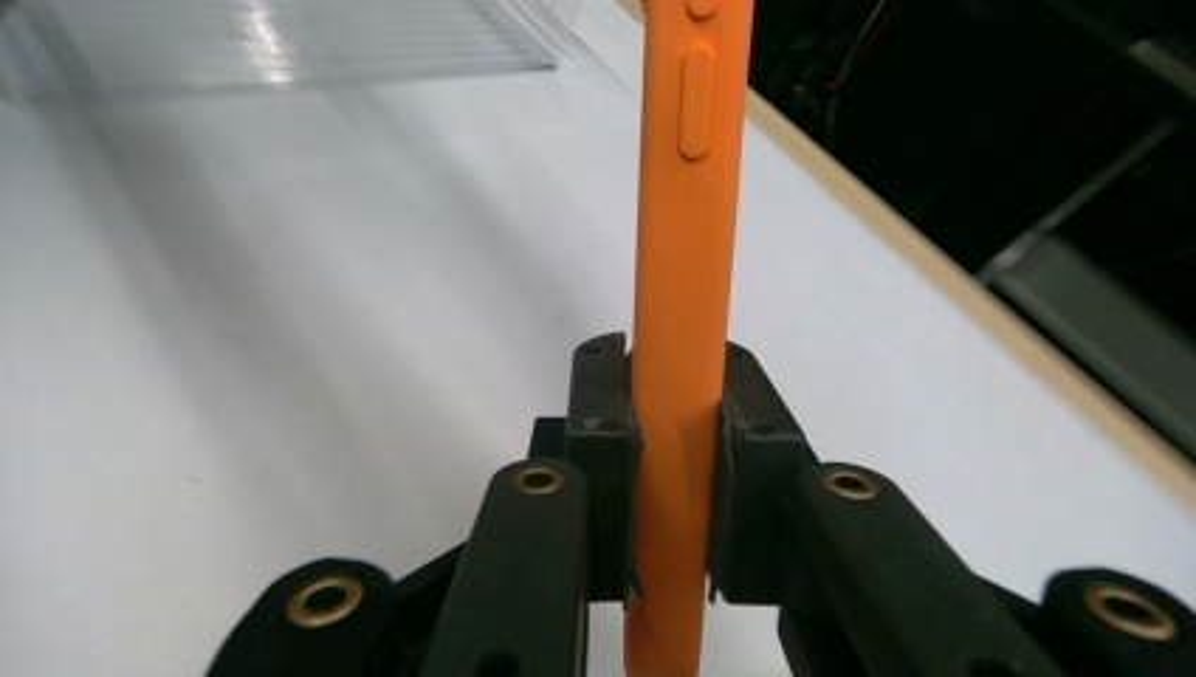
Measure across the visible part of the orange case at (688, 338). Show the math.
Real size ≈ 1.2 cm
Opposite edges: (635, 337), (725, 339)
Apparent size = √((725 − 635)² + (339 − 337)²) = 90 px
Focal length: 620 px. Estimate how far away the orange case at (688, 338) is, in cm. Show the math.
Depth = focal length × real size ÷ apparent size = 620 × 1.2 ÷ 90 = 8.3 cm
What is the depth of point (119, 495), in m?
0.148
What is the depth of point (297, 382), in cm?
18.2
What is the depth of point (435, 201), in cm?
25.2
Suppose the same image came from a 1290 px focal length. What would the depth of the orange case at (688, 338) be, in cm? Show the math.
Depth = focal length × real size ÷ apparent size = 1290 × 1.2 ÷ 90 = 17.2 cm
